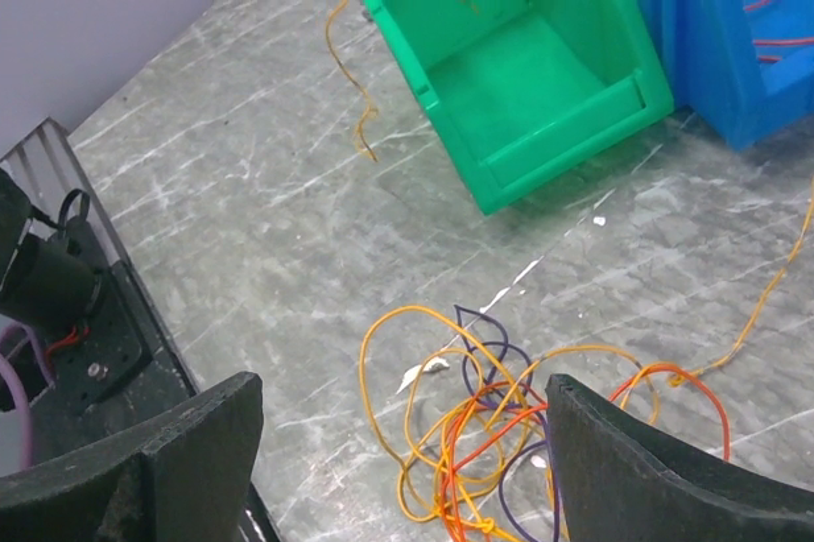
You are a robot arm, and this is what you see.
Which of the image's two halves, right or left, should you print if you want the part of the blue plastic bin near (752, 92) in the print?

right

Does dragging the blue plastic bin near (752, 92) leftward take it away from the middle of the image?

no

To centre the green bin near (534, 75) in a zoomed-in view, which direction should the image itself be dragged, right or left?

left

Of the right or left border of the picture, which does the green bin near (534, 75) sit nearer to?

right

